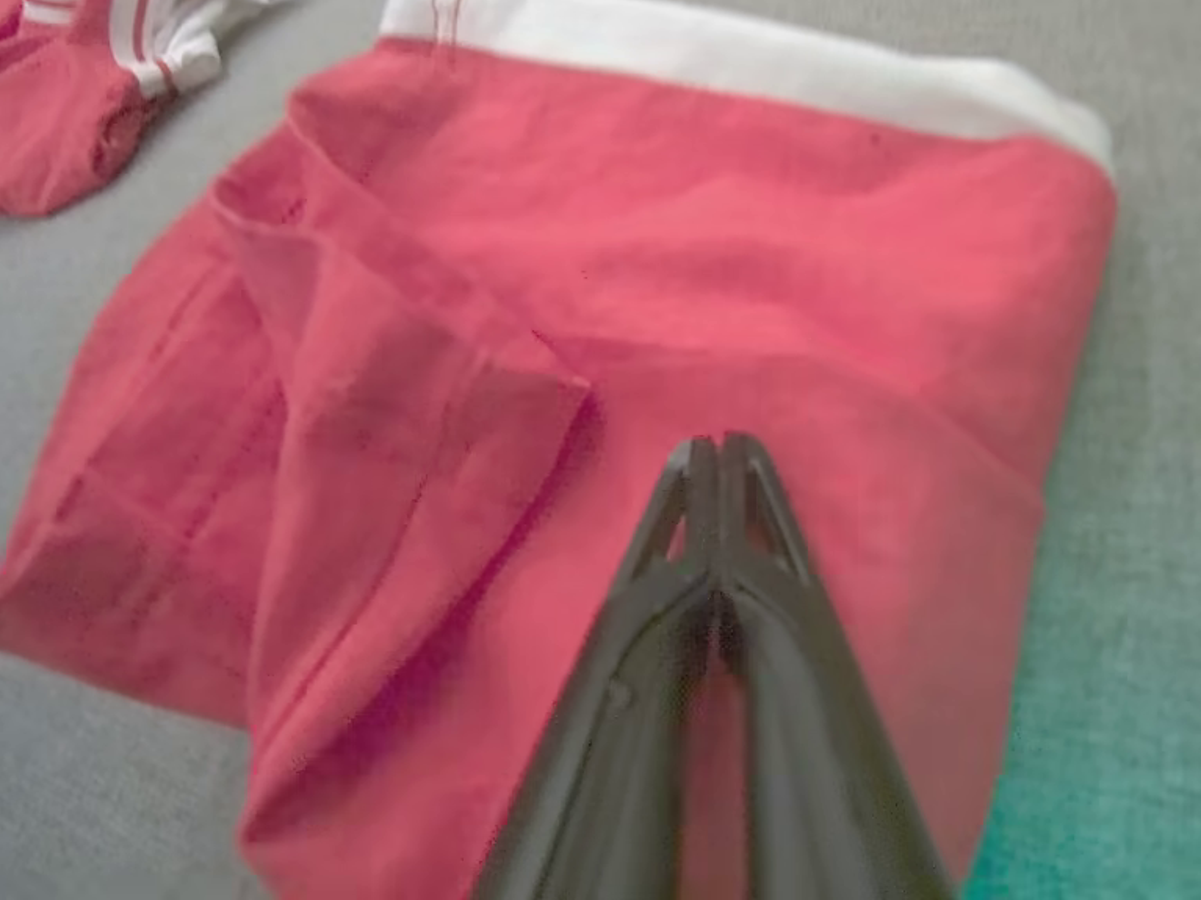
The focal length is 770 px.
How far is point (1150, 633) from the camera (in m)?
0.114
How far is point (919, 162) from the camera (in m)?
0.135
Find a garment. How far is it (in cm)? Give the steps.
Pixel: (614, 224)
Edges: (77, 360), (1030, 561)
Size in pixels = √((1030 − 77)² + (561 − 360)²) = 974 px
Real size ≈ 15.8 cm
Distance = focal length × real size / size in pixels = 770 × 15.8 / 974 = 12.5 cm
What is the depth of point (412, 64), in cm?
16.3
